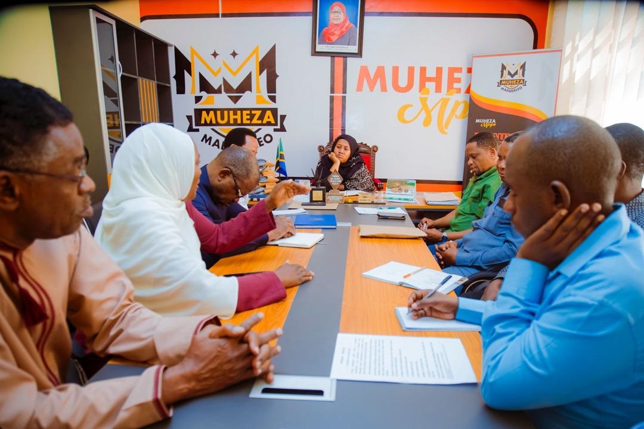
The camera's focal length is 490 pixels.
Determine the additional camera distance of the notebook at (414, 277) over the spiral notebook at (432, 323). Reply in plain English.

Depth difference is 23.2cm.

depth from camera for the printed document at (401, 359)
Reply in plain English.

Somewhere near 79.8cm.

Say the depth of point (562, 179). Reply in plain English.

Depth: 66.0cm.

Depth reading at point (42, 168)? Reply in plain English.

Approximately 65.2cm.

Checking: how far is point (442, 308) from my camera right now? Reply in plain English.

Roughly 92.6cm from the viewpoint.

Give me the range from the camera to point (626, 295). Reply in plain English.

Maybe 61.7cm.

